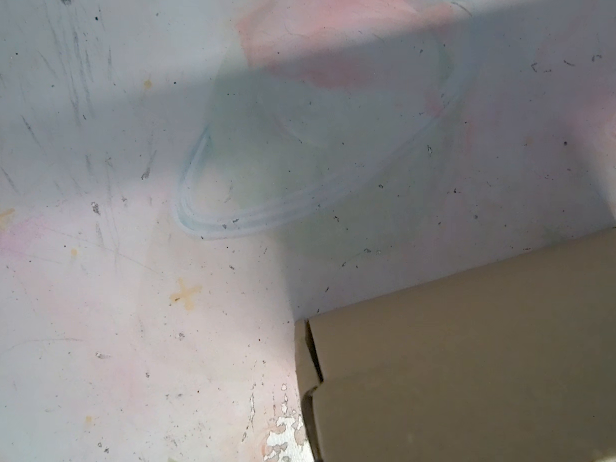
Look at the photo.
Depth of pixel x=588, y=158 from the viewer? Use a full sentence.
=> Pixel x=588, y=158 appears at a camera distance of 28 centimetres.
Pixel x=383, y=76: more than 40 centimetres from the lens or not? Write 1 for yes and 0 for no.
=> 0
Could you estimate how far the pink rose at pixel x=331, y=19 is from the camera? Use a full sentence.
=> From where the picture was taken, the pink rose at pixel x=331, y=19 is about 28 centimetres away.
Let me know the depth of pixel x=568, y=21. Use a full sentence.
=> The camera sees pixel x=568, y=21 at a depth of 29 centimetres.
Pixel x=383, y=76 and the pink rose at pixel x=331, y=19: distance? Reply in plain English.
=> Straight-line distance, pixel x=383, y=76 to the pink rose at pixel x=331, y=19: 6 centimetres.
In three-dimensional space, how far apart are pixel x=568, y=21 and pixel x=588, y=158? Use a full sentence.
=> A straight line from pixel x=568, y=21 to pixel x=588, y=158 would be 11 centimetres long.
